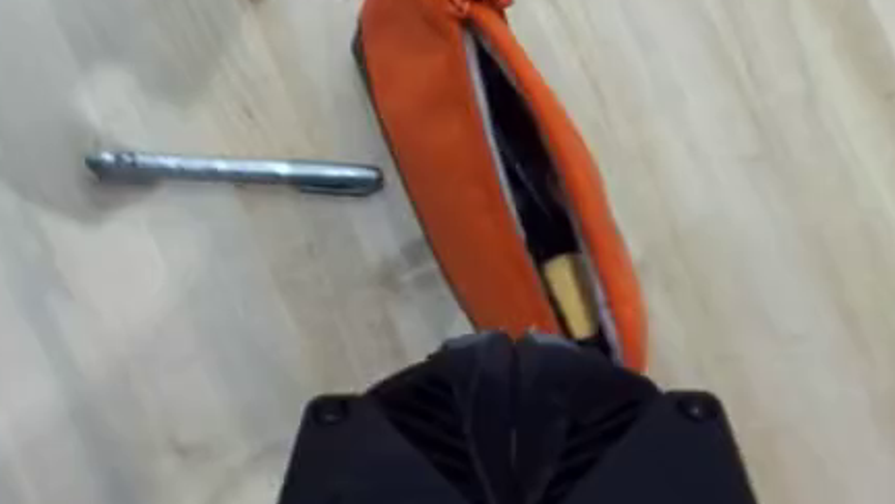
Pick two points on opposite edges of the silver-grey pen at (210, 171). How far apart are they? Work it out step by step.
Actual span ≈ 14.2 cm
Opposite edges: (87, 164), (381, 181)
Span in the image = √((381 - 87)² + (181 - 164)²) = 294 px
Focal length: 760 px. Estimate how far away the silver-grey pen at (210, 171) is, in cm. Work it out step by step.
Depth = focal length · actual span / span in the image = 760 · 14.2 / 294 = 36.7 cm
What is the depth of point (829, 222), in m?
0.419
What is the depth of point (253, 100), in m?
0.390
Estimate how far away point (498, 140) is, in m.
0.305
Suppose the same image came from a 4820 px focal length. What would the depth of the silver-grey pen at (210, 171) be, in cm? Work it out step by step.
Depth = focal length · actual span / span in the image = 4820 · 14.2 / 294 = 232.8 cm
